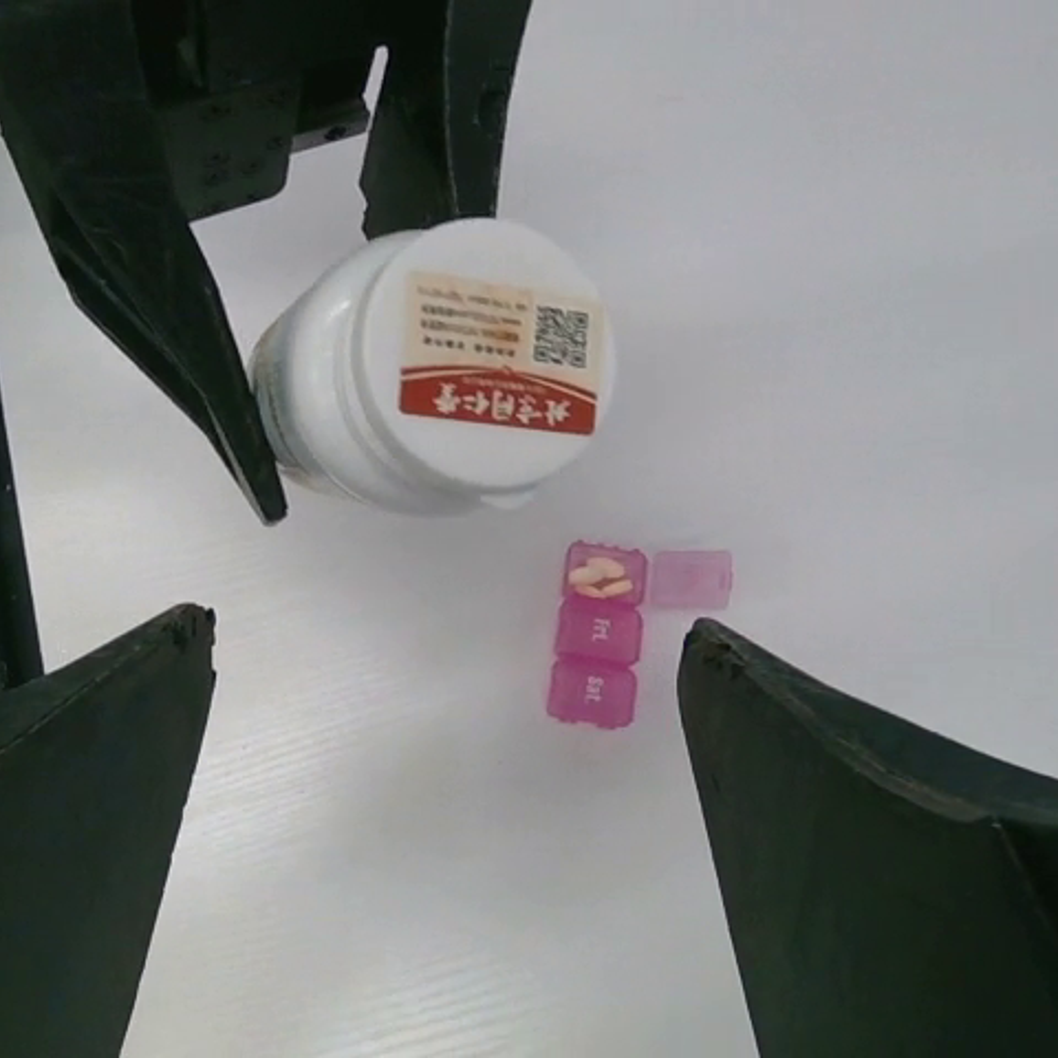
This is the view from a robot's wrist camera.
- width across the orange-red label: 2.0 cm
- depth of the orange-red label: 12.4 cm
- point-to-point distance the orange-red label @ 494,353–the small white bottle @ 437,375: 0.9 cm
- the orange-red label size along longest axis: 2.9 cm
